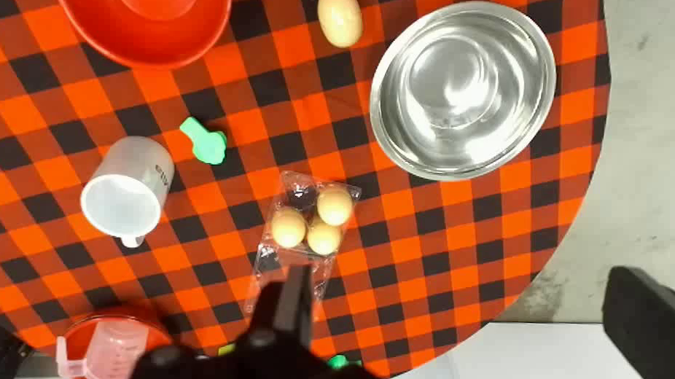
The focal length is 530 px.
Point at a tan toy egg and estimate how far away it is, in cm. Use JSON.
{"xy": [334, 202], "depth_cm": 66.9}
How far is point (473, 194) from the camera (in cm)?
74.3
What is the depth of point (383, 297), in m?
0.838
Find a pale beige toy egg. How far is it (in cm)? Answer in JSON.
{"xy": [337, 6], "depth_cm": 54.6}
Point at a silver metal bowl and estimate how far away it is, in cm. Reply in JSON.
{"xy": [463, 85], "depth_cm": 64.4}
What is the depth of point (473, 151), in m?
0.671
